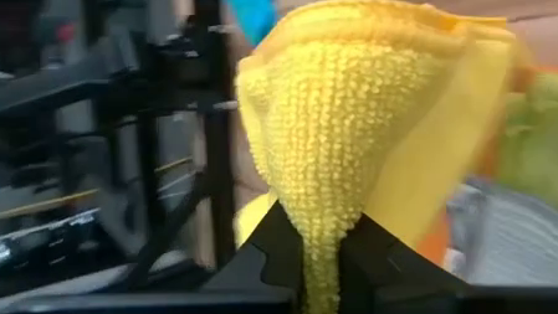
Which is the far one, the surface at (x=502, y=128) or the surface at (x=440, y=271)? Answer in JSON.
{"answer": "surface at (x=502, y=128)"}
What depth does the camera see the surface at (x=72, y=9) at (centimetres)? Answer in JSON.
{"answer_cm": 84.7}
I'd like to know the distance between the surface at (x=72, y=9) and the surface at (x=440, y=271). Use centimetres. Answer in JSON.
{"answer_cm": 97.4}
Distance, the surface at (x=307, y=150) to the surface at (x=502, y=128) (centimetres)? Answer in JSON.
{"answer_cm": 19.1}
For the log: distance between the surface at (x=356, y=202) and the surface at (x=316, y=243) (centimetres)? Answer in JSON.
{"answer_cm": 1.3}
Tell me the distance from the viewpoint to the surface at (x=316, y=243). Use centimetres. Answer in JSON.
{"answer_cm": 8.0}
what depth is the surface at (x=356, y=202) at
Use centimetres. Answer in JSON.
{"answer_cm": 8.6}
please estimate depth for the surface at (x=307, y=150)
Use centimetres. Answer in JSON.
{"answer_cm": 8.6}
